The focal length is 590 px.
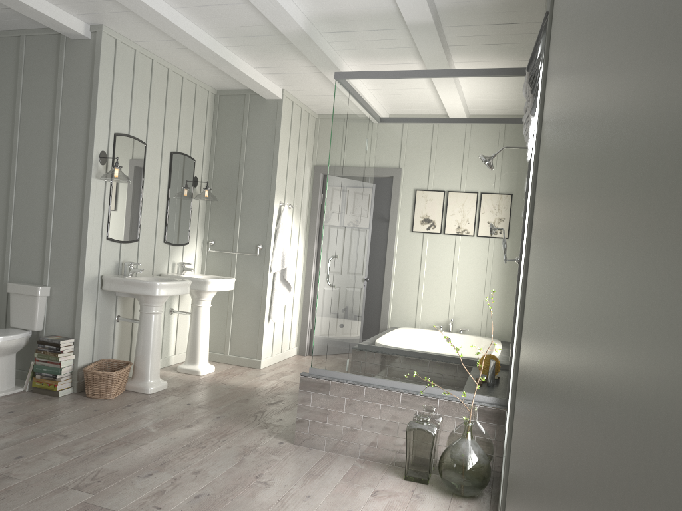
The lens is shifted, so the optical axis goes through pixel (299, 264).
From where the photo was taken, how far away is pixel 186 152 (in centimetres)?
563

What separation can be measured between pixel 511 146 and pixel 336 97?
1.10 meters

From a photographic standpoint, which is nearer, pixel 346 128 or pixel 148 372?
pixel 346 128

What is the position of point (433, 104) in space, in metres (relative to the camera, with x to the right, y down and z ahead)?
(0.79, -0.94, 3.47)

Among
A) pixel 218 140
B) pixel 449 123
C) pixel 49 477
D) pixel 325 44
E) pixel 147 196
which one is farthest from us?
pixel 218 140

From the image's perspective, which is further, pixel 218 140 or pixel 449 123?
pixel 218 140

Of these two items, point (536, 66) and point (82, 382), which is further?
point (82, 382)

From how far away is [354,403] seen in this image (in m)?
3.59

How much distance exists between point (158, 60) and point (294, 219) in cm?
215

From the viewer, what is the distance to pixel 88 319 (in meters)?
4.54

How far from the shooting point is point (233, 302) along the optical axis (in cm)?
598

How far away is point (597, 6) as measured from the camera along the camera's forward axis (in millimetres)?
425

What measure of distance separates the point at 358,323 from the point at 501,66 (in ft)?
7.99

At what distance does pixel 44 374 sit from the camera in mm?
4354

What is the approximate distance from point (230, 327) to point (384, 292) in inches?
108

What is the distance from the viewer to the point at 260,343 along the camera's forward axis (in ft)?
19.3

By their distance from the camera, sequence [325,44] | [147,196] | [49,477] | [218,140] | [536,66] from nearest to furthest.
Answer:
1. [536,66]
2. [49,477]
3. [325,44]
4. [147,196]
5. [218,140]

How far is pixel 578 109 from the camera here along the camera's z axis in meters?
0.50

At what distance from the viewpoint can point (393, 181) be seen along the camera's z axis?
3.55 meters

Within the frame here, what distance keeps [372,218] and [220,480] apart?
1.73m

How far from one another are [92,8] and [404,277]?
2.82m

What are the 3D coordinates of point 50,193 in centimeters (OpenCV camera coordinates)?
(-193, -55, 456)

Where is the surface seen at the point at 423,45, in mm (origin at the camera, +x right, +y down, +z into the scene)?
(842, -1485, 3986)
